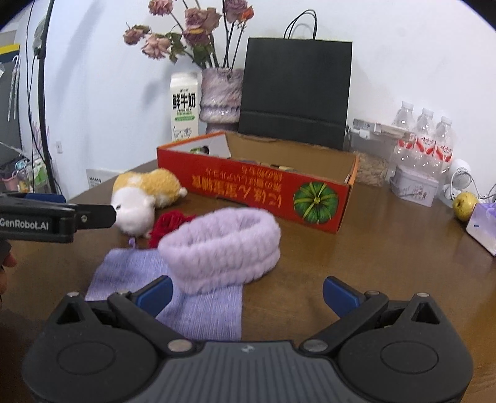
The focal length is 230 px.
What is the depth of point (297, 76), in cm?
42.7
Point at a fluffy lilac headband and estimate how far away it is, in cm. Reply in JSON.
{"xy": [226, 246], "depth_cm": 17.3}
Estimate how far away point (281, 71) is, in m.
0.44
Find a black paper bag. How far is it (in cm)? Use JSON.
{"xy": [295, 81], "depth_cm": 43.5}
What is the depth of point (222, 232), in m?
0.18
